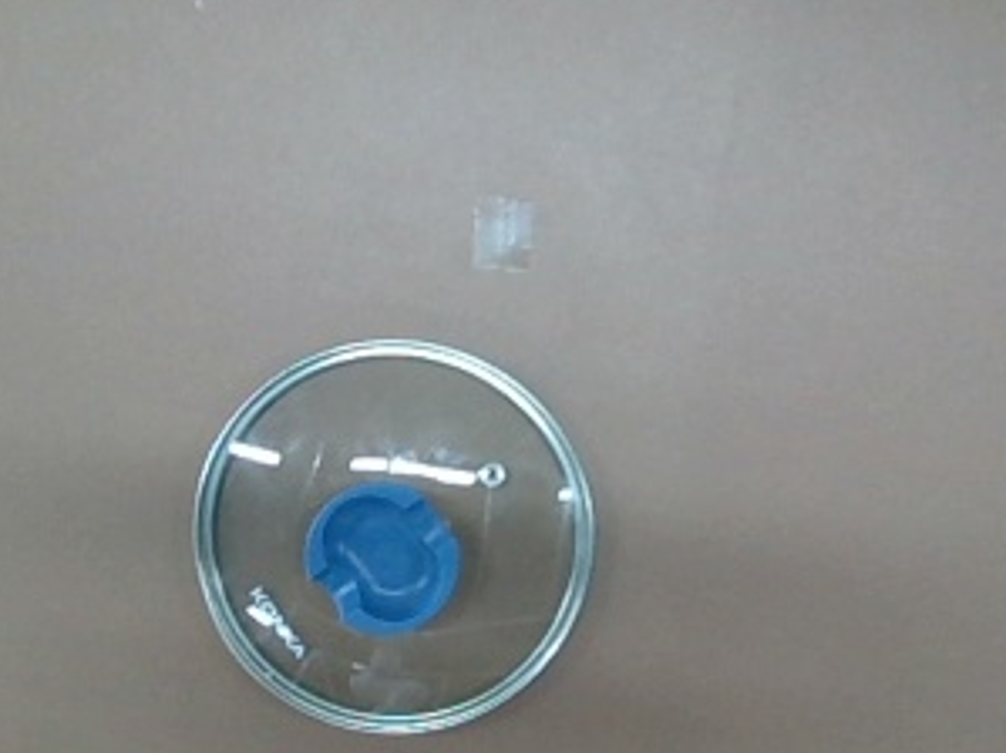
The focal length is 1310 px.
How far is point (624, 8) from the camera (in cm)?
55.0
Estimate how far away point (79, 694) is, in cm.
57.3
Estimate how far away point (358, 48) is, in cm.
55.1
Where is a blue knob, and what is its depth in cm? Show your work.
Pixel: (378, 549)
Endpoints: (339, 494), (429, 620)
Size in pixels = √((429 − 339)² + (620 − 494)²) = 155 px
Real size ≈ 6.2 cm
Depth = focal length × real size ÷ size in pixels = 1310 × 6.2 ÷ 155 = 52.4 cm
